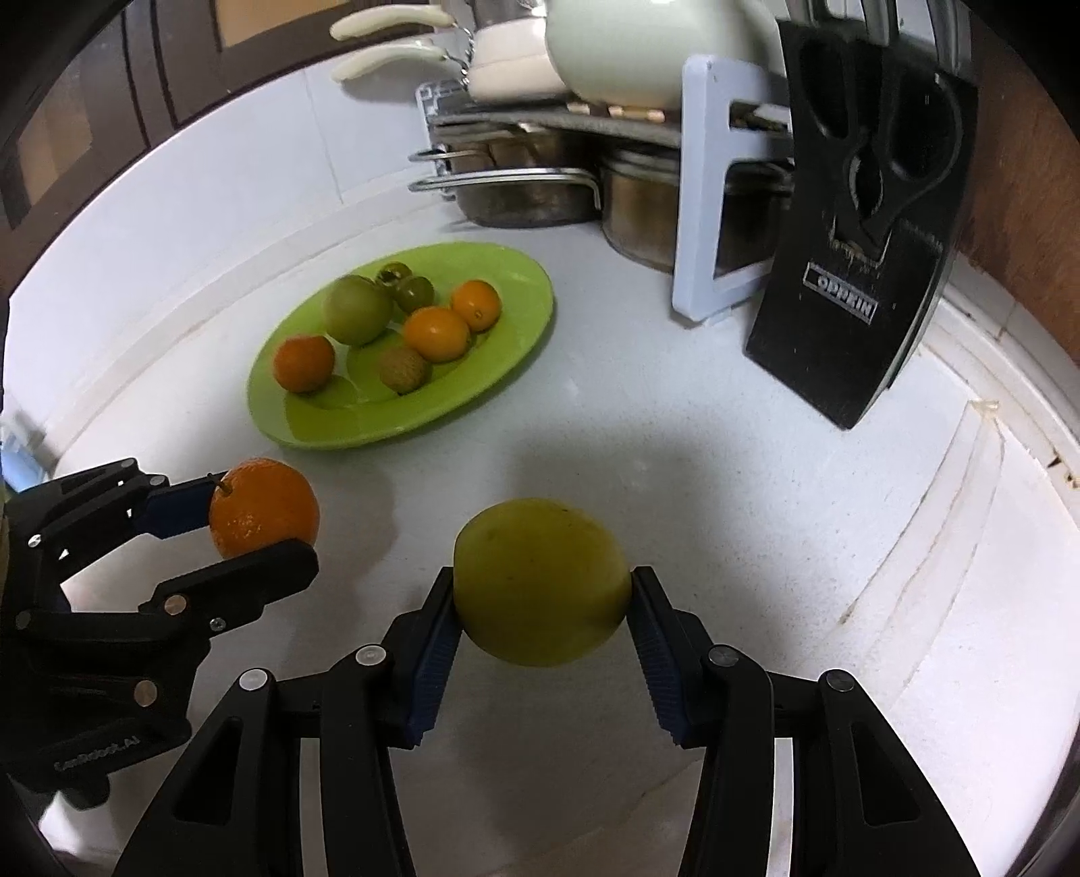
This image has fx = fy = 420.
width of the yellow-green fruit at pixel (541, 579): 4.5 cm.
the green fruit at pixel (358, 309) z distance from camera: 23.0 cm.
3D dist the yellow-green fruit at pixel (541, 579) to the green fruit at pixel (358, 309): 21.8 cm.
